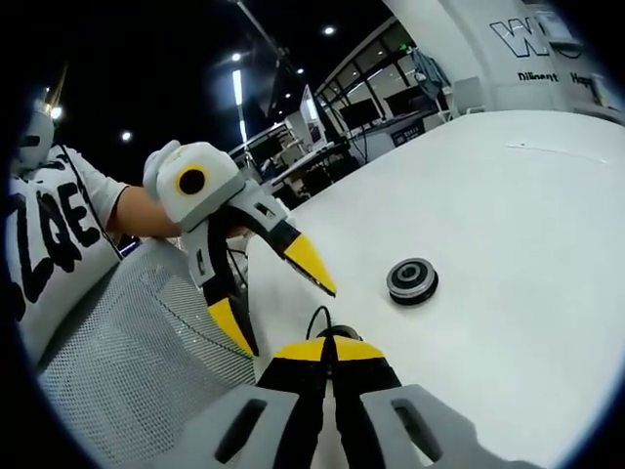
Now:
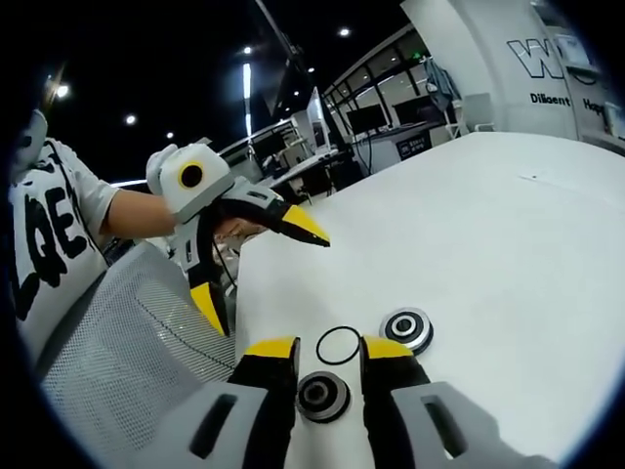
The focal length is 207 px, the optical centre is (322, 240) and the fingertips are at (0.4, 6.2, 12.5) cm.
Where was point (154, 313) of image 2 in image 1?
[168, 304]
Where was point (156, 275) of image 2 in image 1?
[169, 268]
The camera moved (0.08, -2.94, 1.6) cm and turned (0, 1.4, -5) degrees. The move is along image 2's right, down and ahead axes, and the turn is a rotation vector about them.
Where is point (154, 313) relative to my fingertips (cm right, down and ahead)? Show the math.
In image 1: (168, 304)
Lens distortion: too large to triangulate
Estimated depth ≈ 17.4 cm
Right of the camera ≈ -19.9 cm
Down from the camera ≈ 8.6 cm
Offset = (right, down, depth) − fingertips = (-19.9, 8.6, 17.4) − (0.4, 6.2, 12.5) = (-20.3, 2.4, 4.9) cm
Is that point where the fingertips would close? no
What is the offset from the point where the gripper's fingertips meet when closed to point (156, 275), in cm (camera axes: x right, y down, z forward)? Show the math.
In image 1: (169, 268)
Lens distortion: too large to triangulate
Estimated depth ≈ 21.7 cm
Right of the camera ≈ -23.1 cm
Down from the camera ≈ 4.8 cm
Offset = (right, down, depth) − fingertips = (-23.1, 4.8, 21.7) − (0.4, 6.2, 12.5) = (-23.5, -1.4, 9.2) cm
Is that point where the fingertips would close? no
